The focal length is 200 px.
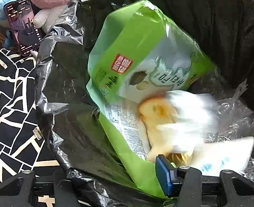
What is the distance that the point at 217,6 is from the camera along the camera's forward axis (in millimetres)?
213

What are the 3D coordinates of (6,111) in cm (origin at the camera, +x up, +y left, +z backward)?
(-1.4, 27.7, -39.4)

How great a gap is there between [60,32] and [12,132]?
0.317m

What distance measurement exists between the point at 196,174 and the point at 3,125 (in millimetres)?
424

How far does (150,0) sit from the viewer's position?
0.745 ft

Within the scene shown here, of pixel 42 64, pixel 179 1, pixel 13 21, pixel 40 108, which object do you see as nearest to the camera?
pixel 40 108

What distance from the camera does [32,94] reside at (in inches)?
16.15

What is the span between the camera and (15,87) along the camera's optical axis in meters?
0.425

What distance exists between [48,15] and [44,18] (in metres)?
0.011

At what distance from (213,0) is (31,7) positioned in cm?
45.6

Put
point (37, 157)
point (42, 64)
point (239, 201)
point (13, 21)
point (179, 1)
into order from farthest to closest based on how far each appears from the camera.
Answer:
point (13, 21) → point (37, 157) → point (179, 1) → point (42, 64) → point (239, 201)

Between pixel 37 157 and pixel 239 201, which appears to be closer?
pixel 239 201

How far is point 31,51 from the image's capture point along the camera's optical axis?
48.5 cm

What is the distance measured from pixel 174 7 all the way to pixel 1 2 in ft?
1.621

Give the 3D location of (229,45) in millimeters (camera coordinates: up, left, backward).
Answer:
(80, -140, -236)

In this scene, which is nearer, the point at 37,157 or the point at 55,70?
the point at 55,70

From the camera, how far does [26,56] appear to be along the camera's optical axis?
1.586 ft

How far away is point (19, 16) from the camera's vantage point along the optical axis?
444 mm

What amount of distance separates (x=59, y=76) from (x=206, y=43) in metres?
0.217

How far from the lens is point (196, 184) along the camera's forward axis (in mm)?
78

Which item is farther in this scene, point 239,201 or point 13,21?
point 13,21

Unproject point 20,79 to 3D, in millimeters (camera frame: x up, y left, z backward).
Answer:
(61, 264, -437)

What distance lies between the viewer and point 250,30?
0.658 feet
